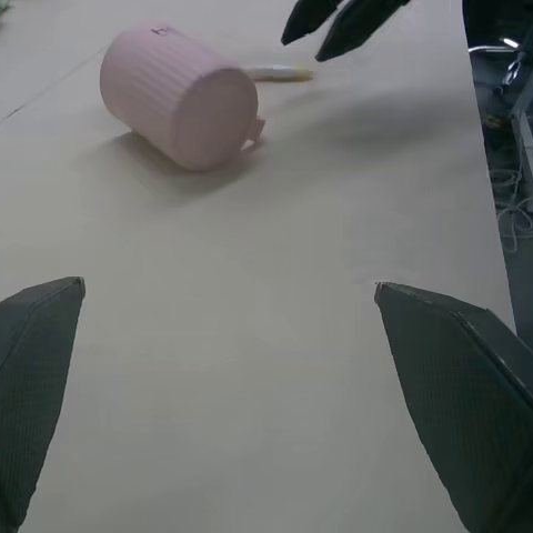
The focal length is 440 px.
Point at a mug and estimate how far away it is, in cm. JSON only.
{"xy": [177, 98], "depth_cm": 24.8}
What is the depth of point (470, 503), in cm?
6.6
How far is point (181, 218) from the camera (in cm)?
26.7
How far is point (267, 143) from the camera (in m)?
0.309
